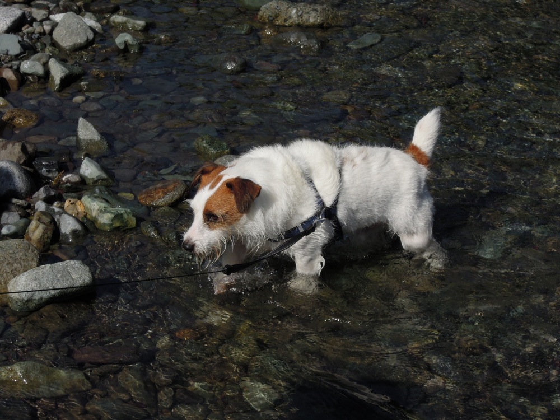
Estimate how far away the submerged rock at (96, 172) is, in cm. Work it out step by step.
Edges: (85, 157), (108, 185)
Physical span: about 8.2 cm
Span in the image = sqrt((108 - 85)^2 + (185 - 157)^2) = 36 px
Focal length: about 1610 px
Depth = focal length * physical span / span in the image = 1610 * 8.2 / 36 = 366.7 cm
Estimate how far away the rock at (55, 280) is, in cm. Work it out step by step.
Edges: (7, 299), (90, 269)
Physical span: about 17.2 cm
Span in the image = sqrt((90 - 7)^2 + (299 - 269)^2) = 88 px
Depth = focal length * physical span / span in the image = 1610 * 17.2 / 88 = 314.7 cm
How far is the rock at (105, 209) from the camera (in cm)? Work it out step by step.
Edges: (84, 194), (130, 228)
Physical span: about 12.2 cm
Span in the image = sqrt((130 - 84)^2 + (228 - 194)^2) = 57 px
Depth = focal length * physical span / span in the image = 1610 * 12.2 / 57 = 344.6 cm
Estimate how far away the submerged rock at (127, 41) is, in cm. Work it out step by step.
Edges: (115, 43), (139, 43)
Physical span: about 6.6 cm
Span in the image = 139 - 115 = 24 px
Depth = focal length * physical span / span in the image = 1610 * 6.6 / 24 = 442.8 cm
